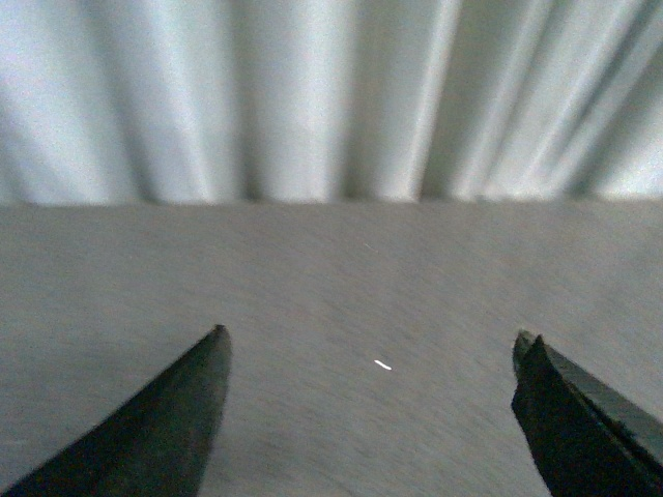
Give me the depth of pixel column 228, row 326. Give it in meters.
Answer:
Approximately 0.367 meters.
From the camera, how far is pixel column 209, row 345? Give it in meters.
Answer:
Approximately 0.089 meters.
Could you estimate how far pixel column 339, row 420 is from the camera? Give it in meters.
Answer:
Approximately 0.306 meters.
